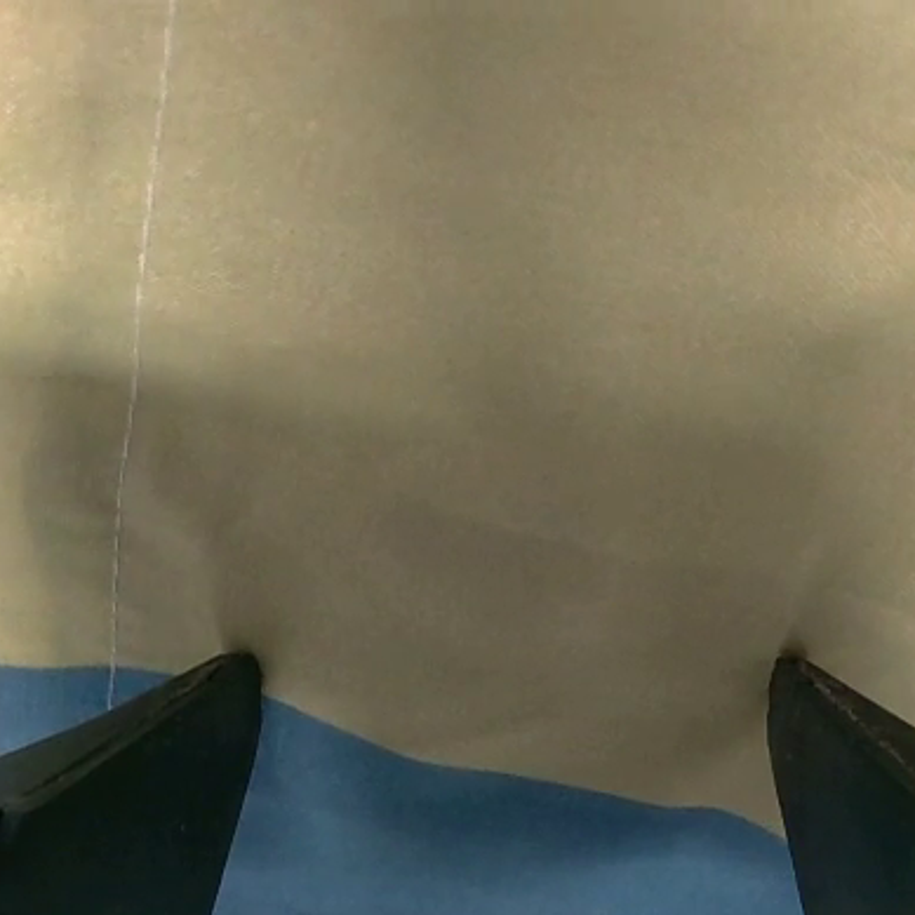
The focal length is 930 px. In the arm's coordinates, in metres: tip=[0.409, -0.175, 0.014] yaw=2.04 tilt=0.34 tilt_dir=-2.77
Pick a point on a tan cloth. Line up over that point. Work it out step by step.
Tan cloth: at (560, 356)
Where the gripper would land: (508, 677)
Gap right in the image ≈ 0.007 m
Gap up in the image ≈ 0.055 m
Image right, in the arm's axes = (cos(yaw), sin(yaw)) = (cos(2.04), sin(2.04)) = (-0.452, 0.892)
Image up, in the arm's axes = (-sin(yaw), cos(yaw)) = (-0.892, -0.452)
Move = gap right * image right + gap up * image up = 0.007 * (-0.452, 0.892) + 0.055 * (-0.892, -0.452) = (-0.052, -0.019) m
Target = tip + move = (0.409, -0.175) + (-0.052, -0.019) = (0.357, -0.194) m
Length of the move = sqrt((-0.052)^2 + (-0.019)^2) = 0.055 m
Lined up before moving (within 0.02 m)? 0.055 >= 0.02, so no
